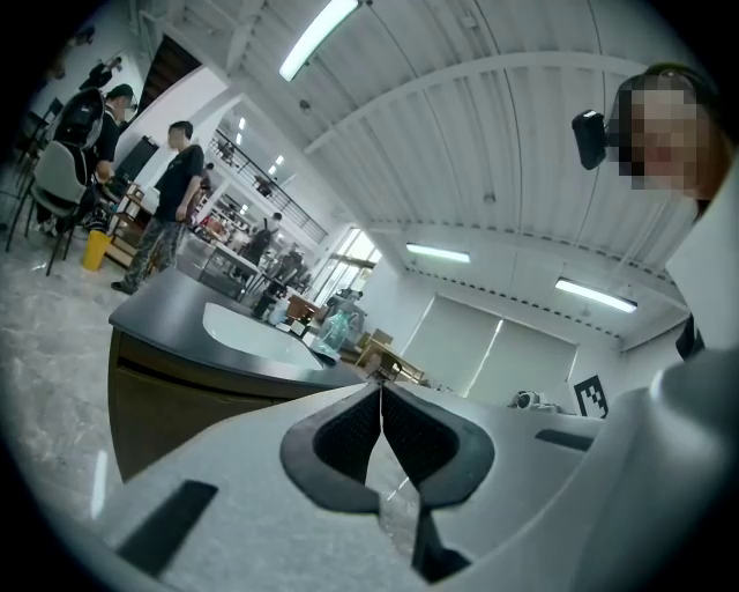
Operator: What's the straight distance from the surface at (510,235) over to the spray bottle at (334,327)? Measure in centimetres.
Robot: 245.9 centimetres
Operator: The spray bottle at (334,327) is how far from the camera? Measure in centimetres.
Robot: 80.9 centimetres
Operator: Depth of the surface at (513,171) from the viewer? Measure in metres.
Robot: 1.230 metres
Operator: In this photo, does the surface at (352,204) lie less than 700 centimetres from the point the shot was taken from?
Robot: Yes
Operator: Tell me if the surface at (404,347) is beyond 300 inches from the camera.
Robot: No
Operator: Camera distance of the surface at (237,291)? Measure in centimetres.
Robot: 238.3 centimetres
